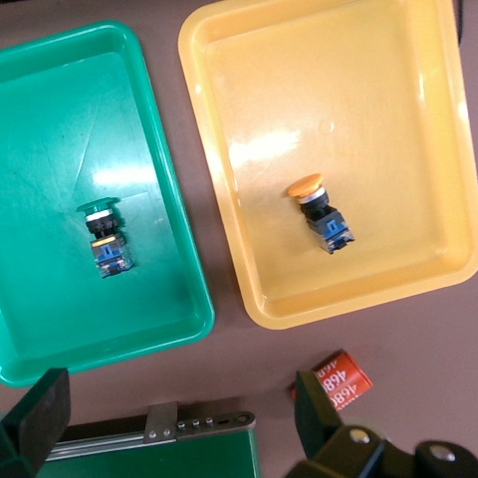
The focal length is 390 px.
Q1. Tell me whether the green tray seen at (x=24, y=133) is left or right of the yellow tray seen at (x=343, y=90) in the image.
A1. left

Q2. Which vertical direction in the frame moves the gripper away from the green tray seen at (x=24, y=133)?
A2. down

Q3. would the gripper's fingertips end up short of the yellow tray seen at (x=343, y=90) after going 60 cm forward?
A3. no

